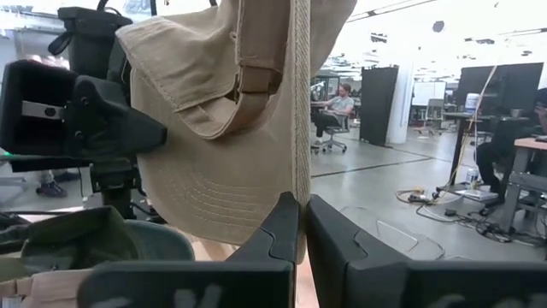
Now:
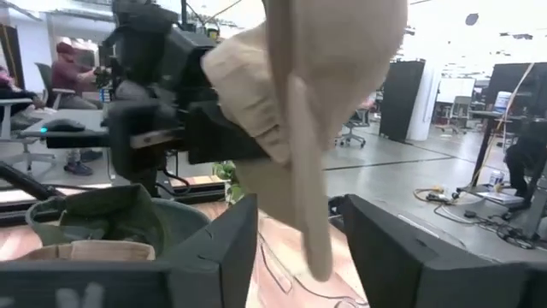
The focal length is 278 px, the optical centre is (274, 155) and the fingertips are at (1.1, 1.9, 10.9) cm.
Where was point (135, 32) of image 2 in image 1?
[88, 38]
